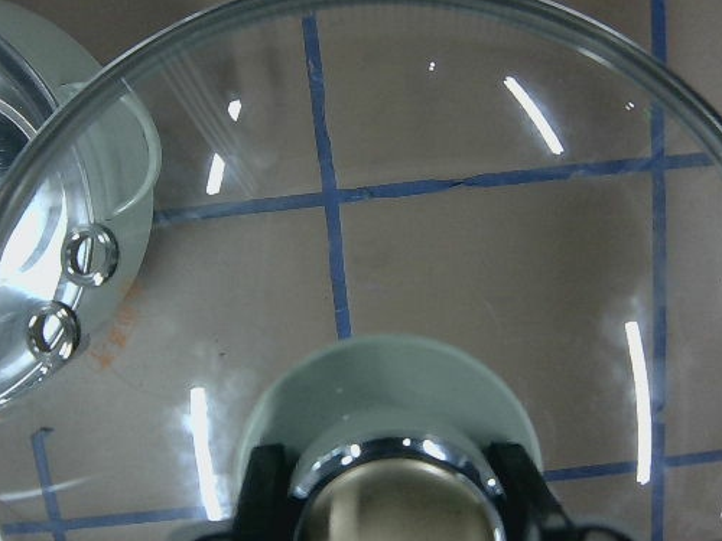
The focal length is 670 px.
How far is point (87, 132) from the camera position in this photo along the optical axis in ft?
0.586

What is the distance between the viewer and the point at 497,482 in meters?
0.142

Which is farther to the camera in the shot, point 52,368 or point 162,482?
point 162,482

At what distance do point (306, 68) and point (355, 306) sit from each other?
0.174 m

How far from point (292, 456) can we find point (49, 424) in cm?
42.7

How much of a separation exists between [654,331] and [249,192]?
31.7 cm

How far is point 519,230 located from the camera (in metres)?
0.488

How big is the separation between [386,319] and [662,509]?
0.894 ft

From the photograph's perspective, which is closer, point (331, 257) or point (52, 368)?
point (52, 368)

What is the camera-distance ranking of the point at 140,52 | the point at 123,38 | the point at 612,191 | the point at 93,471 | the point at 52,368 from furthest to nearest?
1. the point at 93,471
2. the point at 612,191
3. the point at 123,38
4. the point at 52,368
5. the point at 140,52

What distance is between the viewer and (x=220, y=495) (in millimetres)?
528

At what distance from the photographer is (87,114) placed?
0.572 ft

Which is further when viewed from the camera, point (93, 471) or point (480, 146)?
point (93, 471)

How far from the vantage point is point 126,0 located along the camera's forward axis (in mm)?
438

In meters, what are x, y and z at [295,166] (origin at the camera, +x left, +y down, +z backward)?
(0.046, -0.073, -0.470)

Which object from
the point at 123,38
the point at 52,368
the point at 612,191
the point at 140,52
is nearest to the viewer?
the point at 140,52

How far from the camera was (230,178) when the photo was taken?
1.540 ft

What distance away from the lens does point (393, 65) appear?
0.455m

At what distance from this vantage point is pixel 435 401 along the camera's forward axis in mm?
155

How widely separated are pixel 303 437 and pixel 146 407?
0.392 m

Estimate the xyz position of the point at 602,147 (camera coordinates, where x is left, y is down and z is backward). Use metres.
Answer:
(-0.170, -0.087, -0.476)

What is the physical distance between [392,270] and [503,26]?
32.3cm

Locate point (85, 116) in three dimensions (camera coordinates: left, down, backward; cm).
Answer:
(7.3, -4.1, -17.4)
